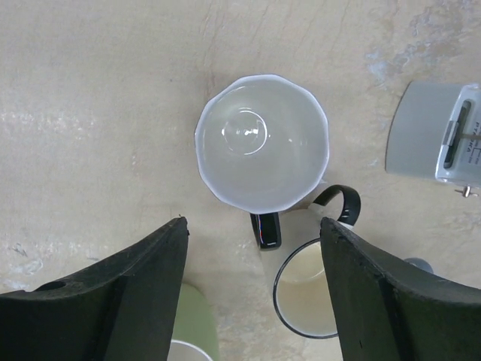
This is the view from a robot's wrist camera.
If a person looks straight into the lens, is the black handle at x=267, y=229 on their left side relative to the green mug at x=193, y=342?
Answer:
Yes.
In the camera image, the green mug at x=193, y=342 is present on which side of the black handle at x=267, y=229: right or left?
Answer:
Left.
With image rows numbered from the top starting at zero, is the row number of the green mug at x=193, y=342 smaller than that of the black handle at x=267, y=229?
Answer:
No.
